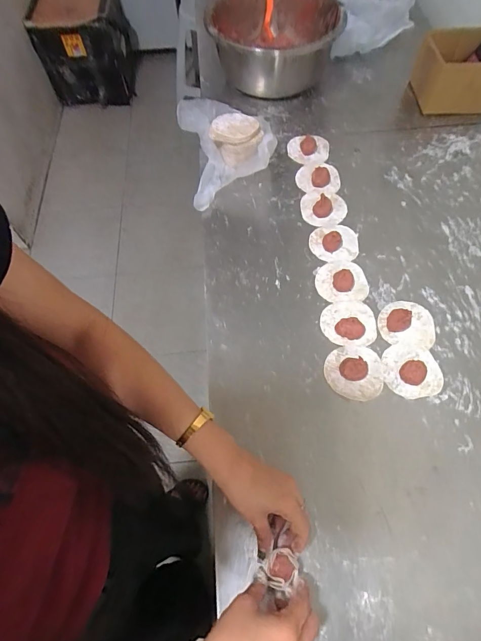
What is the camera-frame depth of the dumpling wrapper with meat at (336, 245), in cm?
62.8
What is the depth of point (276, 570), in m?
0.390
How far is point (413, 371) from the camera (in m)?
0.511
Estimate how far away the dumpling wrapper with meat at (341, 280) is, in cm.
59.6
